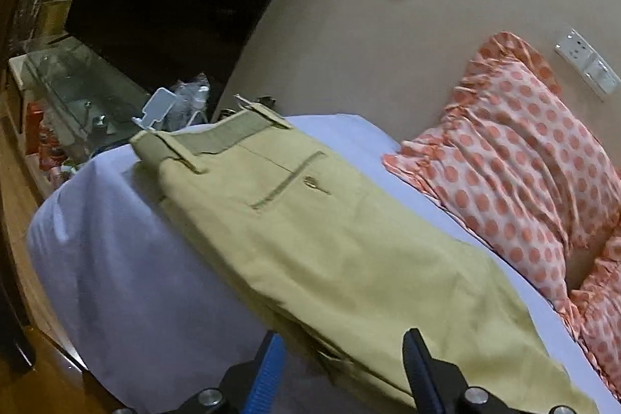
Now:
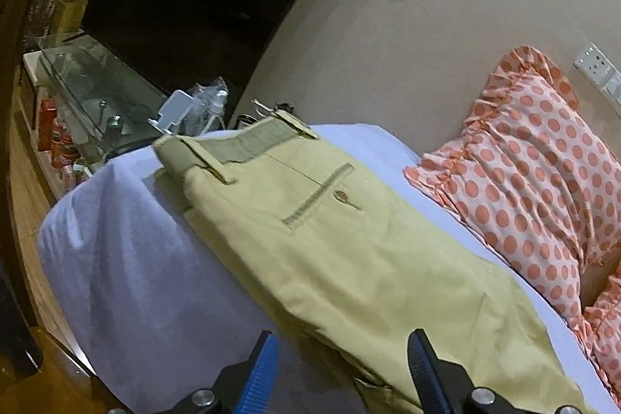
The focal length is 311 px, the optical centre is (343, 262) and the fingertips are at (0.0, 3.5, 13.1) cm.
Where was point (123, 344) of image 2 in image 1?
[109, 335]
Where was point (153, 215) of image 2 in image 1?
[132, 206]
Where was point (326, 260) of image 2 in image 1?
[291, 241]
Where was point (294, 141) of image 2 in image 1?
[267, 131]
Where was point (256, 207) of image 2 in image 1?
[226, 194]
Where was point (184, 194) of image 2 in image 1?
[158, 185]
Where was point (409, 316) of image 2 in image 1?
[377, 294]
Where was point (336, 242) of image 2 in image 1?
[303, 224]
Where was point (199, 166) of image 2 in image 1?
[172, 158]
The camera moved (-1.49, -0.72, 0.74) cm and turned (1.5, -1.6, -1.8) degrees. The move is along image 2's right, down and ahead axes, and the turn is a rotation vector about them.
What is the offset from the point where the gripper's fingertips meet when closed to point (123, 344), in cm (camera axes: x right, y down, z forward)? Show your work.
Same point in image 1: (109, 335)
Lens distortion: too large to triangulate
Estimated depth ≈ 21.3 cm
Right of the camera ≈ -19.1 cm
Down from the camera ≈ 7.1 cm
Offset = (right, down, depth) - fingertips = (-19.1, 7.1, 21.3) - (0.0, 3.5, 13.1) = (-19.1, 3.6, 8.2) cm
Would closing now pinch that exact spot? no
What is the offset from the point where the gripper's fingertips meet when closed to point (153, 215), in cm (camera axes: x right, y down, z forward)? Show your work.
Same point in image 1: (132, 206)
Lens distortion: too large to triangulate
Estimated depth ≈ 15.8 cm
Right of the camera ≈ -11.3 cm
Down from the camera ≈ -2.8 cm
Offset = (right, down, depth) - fingertips = (-11.3, -2.8, 15.8) - (0.0, 3.5, 13.1) = (-11.3, -6.3, 2.7) cm
Would closing now pinch that exact spot? no
